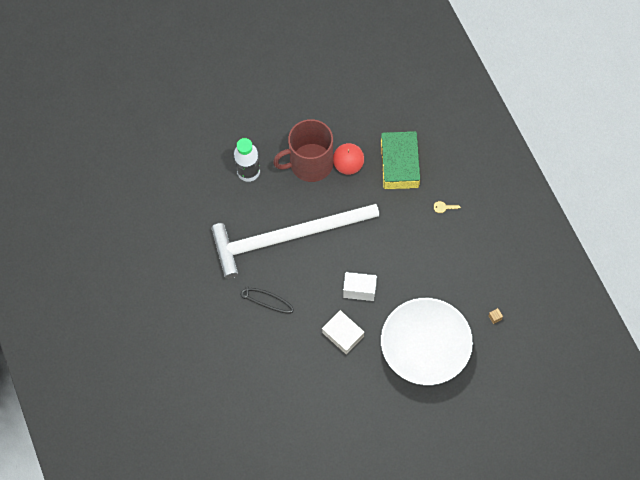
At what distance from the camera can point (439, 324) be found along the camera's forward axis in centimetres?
235.1

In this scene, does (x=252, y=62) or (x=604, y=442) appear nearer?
(x=604, y=442)

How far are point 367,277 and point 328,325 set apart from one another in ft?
0.393

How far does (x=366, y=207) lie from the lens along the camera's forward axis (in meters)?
2.441

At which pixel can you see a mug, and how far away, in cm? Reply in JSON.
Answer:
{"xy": [309, 151], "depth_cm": 251.4}

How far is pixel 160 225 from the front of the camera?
245.9cm

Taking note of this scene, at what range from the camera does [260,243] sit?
2415mm

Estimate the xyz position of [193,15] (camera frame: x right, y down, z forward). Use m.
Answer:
(-0.274, -0.487, 2.654)

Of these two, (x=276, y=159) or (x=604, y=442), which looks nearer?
(x=604, y=442)

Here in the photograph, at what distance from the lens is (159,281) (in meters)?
2.411

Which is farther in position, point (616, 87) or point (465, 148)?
point (616, 87)

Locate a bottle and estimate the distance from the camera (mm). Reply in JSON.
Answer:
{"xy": [246, 160], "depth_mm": 2414}

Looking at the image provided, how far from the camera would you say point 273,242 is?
242.0cm

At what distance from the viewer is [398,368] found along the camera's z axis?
230.3 centimetres

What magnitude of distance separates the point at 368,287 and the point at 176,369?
400 mm

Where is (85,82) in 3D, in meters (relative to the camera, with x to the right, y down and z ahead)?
(-0.497, -0.334, 2.592)

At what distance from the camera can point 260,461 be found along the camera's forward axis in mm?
2267

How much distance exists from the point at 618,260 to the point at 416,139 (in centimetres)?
111.2

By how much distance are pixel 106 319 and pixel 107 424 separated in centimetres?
21.0
